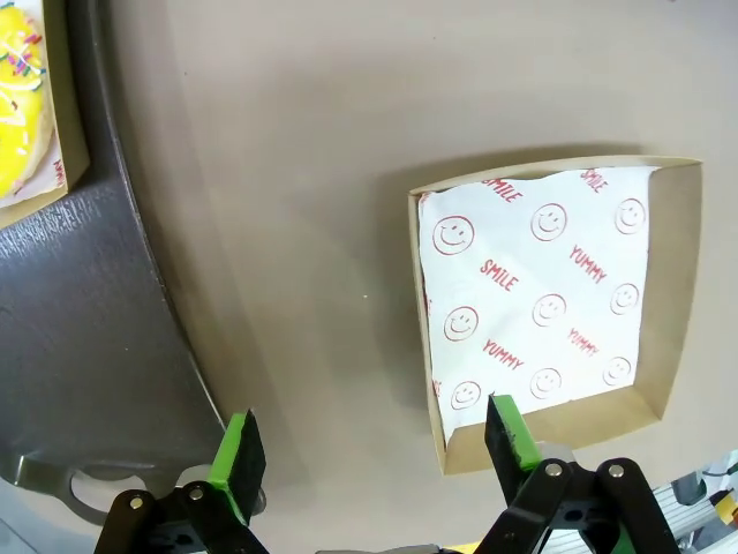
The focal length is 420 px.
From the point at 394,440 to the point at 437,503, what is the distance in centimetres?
6.9

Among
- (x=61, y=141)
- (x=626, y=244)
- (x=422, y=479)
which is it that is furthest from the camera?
(x=422, y=479)

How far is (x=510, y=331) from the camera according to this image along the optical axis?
0.634 ft

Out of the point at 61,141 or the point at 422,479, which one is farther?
the point at 422,479

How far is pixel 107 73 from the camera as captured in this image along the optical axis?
14.5 cm

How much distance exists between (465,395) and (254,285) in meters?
0.118

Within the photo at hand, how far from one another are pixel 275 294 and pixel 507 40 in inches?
5.90

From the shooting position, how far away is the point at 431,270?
0.594ft

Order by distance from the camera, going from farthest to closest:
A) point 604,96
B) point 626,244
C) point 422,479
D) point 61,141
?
point 422,479, point 626,244, point 604,96, point 61,141

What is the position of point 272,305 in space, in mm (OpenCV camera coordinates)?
(-44, 10, 189)

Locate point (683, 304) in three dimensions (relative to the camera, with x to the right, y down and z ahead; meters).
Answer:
(0.153, 0.010, 0.162)

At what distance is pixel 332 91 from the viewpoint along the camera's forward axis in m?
0.153

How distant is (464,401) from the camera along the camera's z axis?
0.676 feet

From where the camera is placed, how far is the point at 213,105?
15.5 centimetres

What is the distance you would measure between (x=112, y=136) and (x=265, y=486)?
21.8 centimetres

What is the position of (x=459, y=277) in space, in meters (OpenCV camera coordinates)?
(0.041, -0.002, 0.182)

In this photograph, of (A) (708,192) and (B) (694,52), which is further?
(A) (708,192)

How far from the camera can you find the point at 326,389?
0.207 meters

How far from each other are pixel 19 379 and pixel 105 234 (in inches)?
6.03

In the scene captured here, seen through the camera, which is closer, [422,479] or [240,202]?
[240,202]

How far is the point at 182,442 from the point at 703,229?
1.056ft

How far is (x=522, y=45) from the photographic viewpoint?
5.66 inches

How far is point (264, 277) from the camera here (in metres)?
0.184
